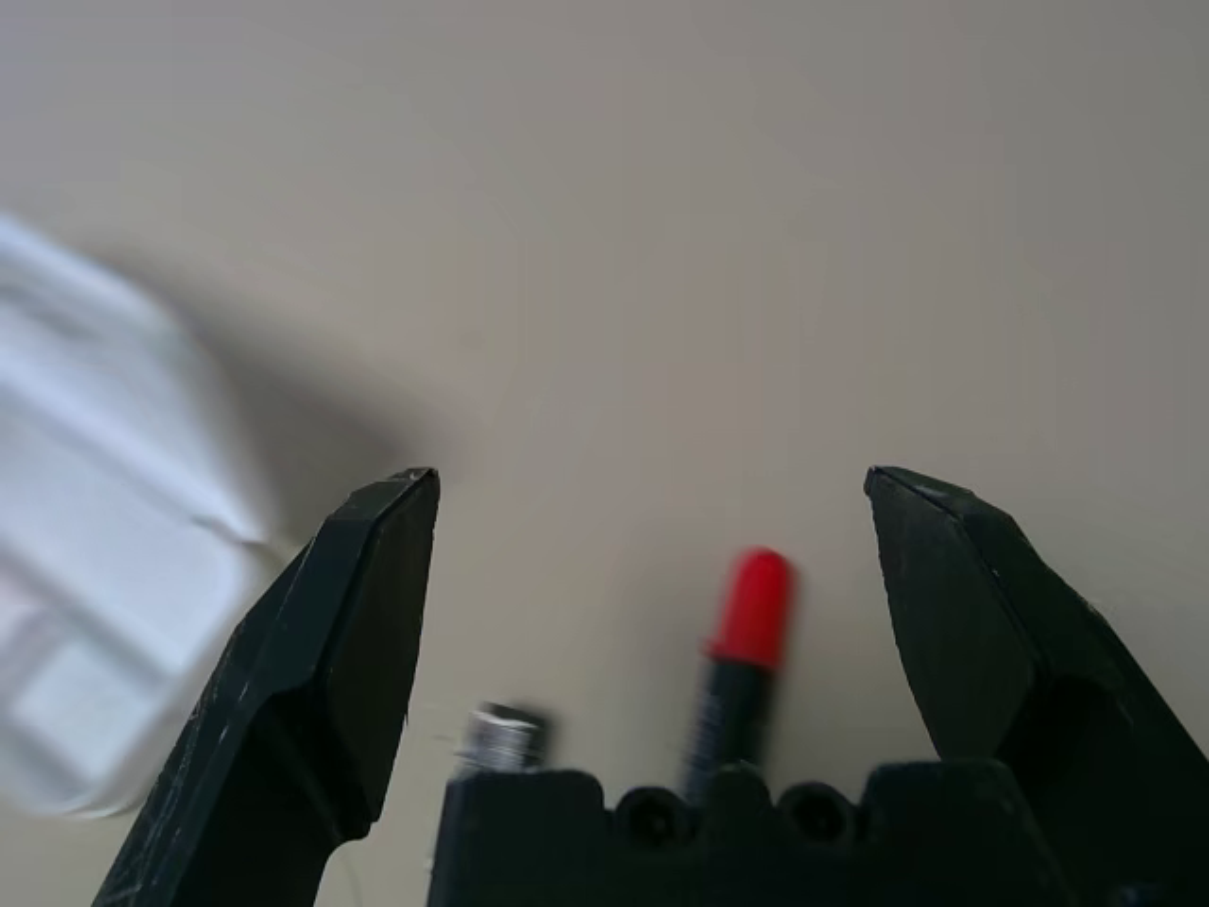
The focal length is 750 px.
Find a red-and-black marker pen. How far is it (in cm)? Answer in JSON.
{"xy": [745, 650], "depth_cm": 20.0}
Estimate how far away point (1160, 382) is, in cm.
22.0
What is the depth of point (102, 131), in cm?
35.4
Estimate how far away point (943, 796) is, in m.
0.060
